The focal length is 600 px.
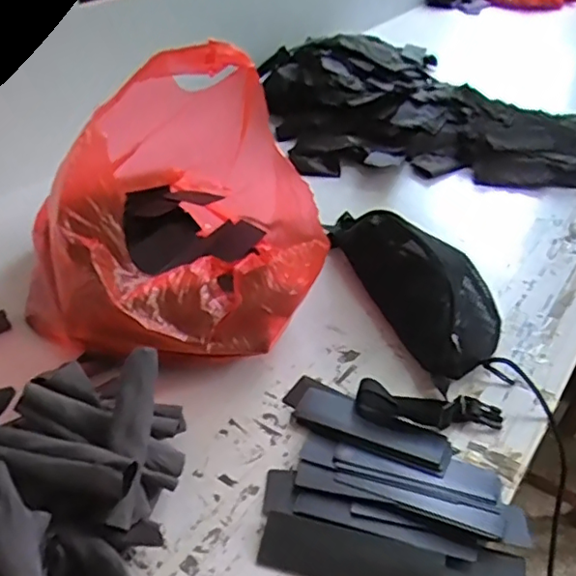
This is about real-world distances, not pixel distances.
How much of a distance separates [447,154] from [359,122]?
0.173 metres

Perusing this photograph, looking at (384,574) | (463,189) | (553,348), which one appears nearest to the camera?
(384,574)

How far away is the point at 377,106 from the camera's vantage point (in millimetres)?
1144

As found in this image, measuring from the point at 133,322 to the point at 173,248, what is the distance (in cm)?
22.2

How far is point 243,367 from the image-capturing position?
66.7 cm

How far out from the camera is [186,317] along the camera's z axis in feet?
2.021

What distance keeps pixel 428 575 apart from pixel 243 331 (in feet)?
0.938

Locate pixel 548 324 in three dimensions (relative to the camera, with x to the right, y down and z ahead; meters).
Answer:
(0.322, 0.045, 0.739)

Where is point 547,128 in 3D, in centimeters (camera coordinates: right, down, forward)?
(45.6, -28.1, 104.8)

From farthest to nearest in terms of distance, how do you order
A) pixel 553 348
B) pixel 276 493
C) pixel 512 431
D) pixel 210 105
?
pixel 210 105, pixel 553 348, pixel 512 431, pixel 276 493

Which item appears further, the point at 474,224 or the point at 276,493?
the point at 474,224

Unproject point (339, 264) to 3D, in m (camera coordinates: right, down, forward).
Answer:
(0.070, -0.032, 0.809)

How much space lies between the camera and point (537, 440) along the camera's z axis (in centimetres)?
59.4

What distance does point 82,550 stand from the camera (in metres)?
0.461

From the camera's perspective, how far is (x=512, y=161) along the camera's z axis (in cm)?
102.3

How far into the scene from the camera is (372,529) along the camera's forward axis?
1.679ft

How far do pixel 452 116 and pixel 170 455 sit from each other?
2.843ft

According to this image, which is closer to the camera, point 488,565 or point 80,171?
point 488,565

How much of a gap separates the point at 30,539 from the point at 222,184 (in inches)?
21.46

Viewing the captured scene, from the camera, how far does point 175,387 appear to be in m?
0.620

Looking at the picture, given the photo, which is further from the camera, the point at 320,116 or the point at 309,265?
the point at 320,116

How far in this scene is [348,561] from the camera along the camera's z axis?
0.490 meters

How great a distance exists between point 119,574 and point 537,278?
2.095 feet
